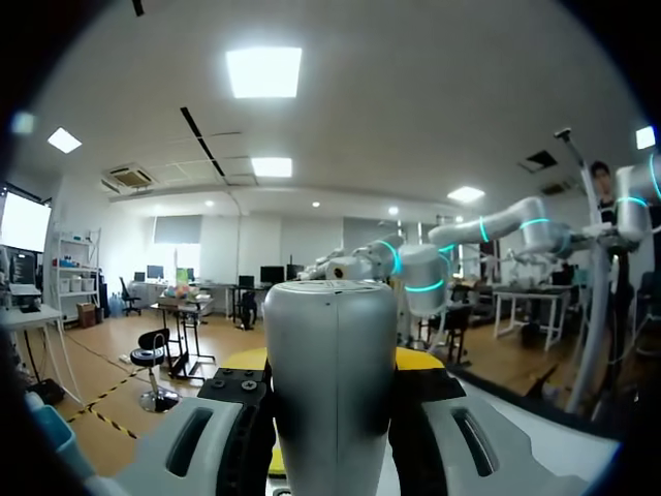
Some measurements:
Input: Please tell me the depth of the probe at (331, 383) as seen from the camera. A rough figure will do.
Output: 7 centimetres.
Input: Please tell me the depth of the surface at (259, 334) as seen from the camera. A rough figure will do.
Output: 337 centimetres.
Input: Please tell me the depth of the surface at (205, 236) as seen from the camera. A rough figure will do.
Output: 427 centimetres.
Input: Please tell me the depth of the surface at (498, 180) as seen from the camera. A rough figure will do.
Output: 295 centimetres.
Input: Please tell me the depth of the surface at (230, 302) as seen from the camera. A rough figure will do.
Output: 428 centimetres.
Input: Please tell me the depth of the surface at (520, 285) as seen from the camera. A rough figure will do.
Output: 264 centimetres.
